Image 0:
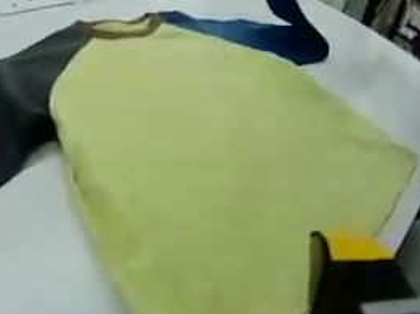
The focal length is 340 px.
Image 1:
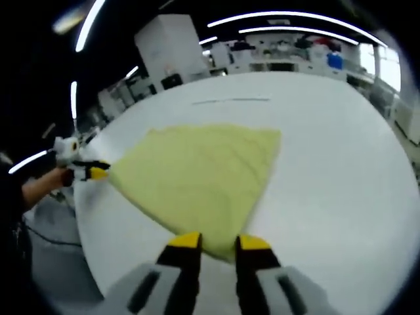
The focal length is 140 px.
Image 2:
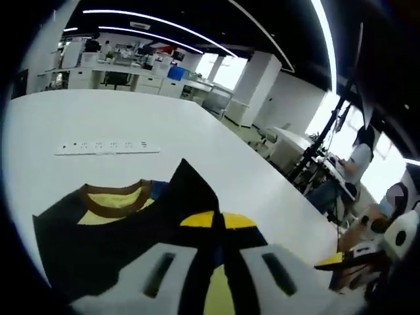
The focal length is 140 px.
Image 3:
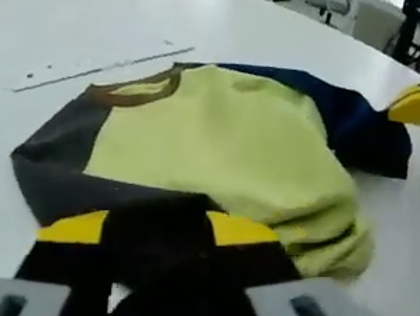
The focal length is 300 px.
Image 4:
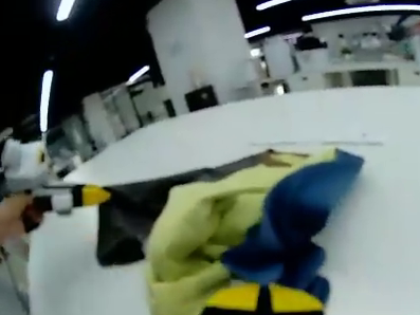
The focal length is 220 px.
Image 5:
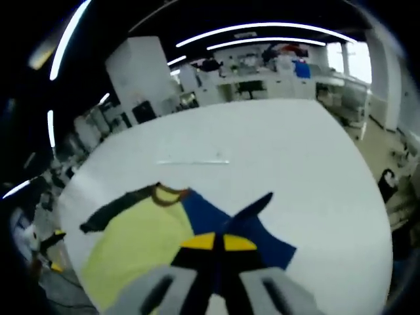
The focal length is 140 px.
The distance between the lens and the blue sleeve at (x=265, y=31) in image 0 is 543 mm.
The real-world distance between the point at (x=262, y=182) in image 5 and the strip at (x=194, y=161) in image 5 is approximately 232 mm.
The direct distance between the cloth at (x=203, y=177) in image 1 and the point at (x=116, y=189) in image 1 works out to 211 mm.
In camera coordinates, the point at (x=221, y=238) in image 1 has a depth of 115 mm.
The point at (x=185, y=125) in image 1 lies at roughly 339 mm from the camera.
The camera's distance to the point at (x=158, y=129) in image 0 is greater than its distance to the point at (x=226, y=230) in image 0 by 58 mm.
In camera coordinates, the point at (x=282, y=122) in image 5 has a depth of 492 mm.
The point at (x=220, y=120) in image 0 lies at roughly 344 mm from the camera.
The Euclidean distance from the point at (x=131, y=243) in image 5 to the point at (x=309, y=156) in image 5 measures 526 mm.
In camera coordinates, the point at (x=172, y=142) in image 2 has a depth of 404 mm.
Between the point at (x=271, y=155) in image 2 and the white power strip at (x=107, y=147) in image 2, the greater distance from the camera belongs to the point at (x=271, y=155) in image 2.
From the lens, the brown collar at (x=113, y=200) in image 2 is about 170 mm away.
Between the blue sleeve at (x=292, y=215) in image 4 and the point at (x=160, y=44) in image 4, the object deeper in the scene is the point at (x=160, y=44) in image 4.
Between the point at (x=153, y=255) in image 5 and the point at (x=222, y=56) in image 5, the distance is 6862 mm.
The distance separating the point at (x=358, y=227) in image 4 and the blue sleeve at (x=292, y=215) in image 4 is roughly 96 mm.
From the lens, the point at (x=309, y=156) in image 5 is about 322 mm away.
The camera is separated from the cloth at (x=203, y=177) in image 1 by 188 mm.
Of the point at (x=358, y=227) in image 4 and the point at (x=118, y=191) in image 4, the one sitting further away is the point at (x=118, y=191) in image 4.
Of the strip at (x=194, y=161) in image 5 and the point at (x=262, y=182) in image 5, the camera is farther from the strip at (x=194, y=161) in image 5.
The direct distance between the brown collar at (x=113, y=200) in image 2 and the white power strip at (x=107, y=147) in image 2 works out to 156 mm.
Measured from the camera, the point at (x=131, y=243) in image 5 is 260 mm away.
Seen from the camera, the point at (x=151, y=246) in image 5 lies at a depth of 248 mm.
